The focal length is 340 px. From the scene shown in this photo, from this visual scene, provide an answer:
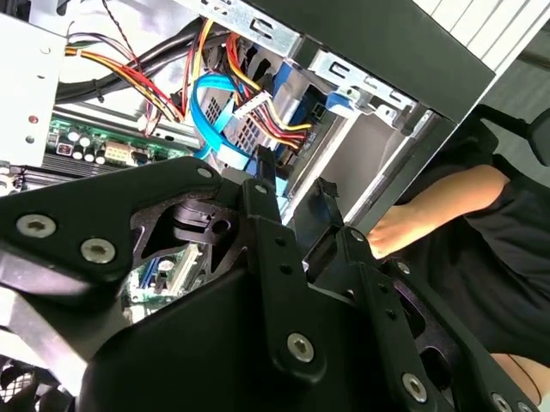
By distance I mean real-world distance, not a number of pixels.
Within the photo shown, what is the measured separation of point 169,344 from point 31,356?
0.116 feet

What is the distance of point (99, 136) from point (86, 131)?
1.1cm

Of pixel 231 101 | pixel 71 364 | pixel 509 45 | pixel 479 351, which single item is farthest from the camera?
pixel 509 45

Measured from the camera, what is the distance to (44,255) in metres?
0.06

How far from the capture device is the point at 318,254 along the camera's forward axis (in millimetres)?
127

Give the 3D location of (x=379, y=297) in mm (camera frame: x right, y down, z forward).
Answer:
(28, 24, 89)

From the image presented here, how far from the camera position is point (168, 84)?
0.994 ft

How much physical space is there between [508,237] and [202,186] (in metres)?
0.63

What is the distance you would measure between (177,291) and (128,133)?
0.25 m

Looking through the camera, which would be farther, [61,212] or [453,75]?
[453,75]

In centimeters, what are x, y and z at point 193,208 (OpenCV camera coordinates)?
(-2.4, 0.1, 10.2)

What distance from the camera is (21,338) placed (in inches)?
2.59

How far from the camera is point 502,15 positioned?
404 mm

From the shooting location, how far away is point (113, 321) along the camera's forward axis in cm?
6.7

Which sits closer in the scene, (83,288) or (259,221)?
(83,288)

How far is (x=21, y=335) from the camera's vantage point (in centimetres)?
6.5

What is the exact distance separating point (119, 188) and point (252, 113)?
0.11m

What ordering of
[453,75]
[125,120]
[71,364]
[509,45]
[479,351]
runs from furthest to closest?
[509,45], [125,120], [453,75], [479,351], [71,364]

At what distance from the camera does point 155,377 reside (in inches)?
2.15

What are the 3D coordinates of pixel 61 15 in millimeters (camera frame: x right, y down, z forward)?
(-130, -116, 206)

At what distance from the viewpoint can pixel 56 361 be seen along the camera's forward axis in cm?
6.2

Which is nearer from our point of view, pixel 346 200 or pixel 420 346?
pixel 420 346

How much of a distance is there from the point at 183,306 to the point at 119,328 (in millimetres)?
13
